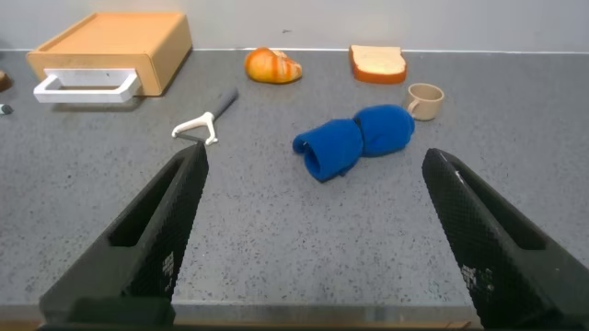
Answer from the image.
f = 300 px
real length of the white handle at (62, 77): 15 centimetres
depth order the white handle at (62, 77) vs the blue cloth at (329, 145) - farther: the white handle
